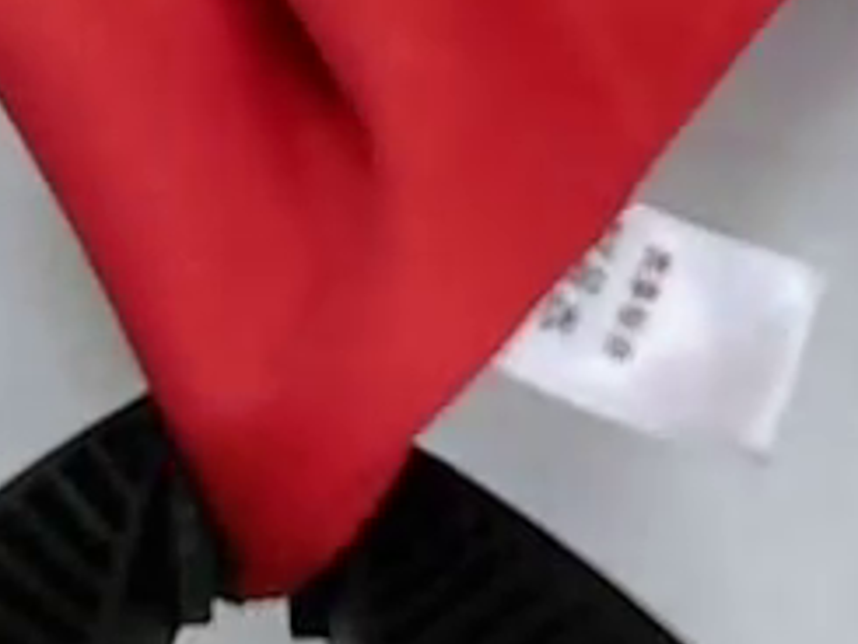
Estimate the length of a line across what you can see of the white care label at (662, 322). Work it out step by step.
Real size ≈ 2.1 cm
Edges: (625, 428), (698, 224)
Size in the image = sqrt((698 - 625)^2 + (428 - 224)^2) = 217 px
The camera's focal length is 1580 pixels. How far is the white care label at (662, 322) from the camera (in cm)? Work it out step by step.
Depth = focal length * real size / size in the image = 1580 * 2.1 / 217 = 15.3 cm
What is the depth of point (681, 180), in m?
0.15
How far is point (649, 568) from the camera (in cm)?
15.6
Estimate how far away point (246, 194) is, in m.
0.13
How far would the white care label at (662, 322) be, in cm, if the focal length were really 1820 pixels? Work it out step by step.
Depth = focal length * real size / size in the image = 1820 * 2.1 / 217 = 17.6 cm
